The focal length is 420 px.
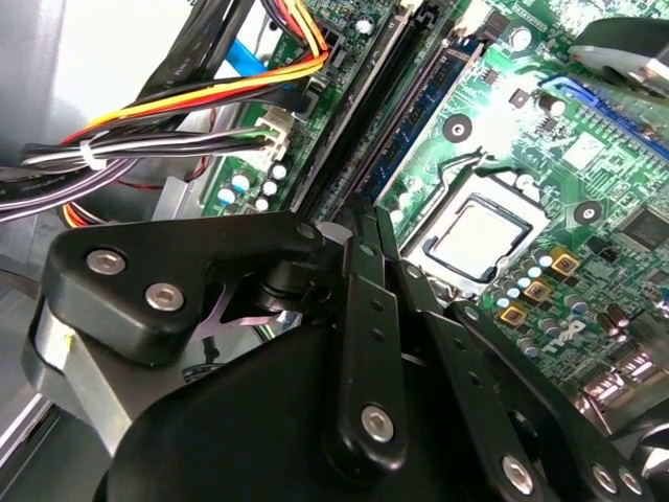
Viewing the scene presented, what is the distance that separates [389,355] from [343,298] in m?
0.018

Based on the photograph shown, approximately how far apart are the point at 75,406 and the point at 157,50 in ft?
0.516

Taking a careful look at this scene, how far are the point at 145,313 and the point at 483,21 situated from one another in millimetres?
136

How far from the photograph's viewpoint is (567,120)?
170 mm

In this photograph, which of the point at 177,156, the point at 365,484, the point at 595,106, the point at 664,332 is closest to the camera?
the point at 365,484

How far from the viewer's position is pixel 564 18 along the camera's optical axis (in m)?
0.151

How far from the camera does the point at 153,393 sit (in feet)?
0.227

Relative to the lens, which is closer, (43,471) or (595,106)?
(595,106)

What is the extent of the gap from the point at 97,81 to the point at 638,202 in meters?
0.254

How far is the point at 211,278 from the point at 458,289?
0.149m

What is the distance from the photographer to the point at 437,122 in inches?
6.81

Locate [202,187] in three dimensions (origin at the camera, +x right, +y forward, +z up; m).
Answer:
(-0.064, 0.202, 0.029)

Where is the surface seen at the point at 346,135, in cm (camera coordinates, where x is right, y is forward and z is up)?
(0.6, 17.3, 4.7)

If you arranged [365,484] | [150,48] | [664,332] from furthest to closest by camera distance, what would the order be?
[664,332] > [150,48] > [365,484]

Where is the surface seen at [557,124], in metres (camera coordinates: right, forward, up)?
(0.094, 0.171, 0.051)

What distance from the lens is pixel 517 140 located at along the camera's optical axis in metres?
0.175

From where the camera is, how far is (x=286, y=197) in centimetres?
18.3

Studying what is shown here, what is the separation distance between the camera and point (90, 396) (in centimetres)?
7.1

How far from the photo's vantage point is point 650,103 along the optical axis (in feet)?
0.364

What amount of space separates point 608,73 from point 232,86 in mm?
117

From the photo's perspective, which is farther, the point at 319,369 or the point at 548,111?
the point at 548,111

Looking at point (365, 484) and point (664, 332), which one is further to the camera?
point (664, 332)

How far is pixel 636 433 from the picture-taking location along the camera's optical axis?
186 millimetres
